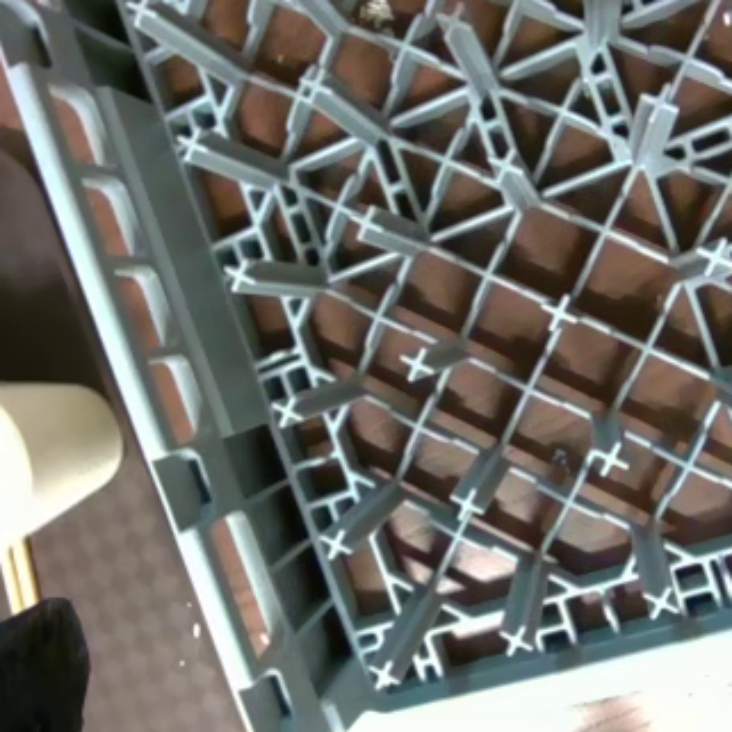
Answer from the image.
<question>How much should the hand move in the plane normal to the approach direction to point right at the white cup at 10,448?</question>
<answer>left 7.1 inches, down 3.2 inches</answer>
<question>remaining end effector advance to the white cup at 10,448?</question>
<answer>7.8 inches</answer>
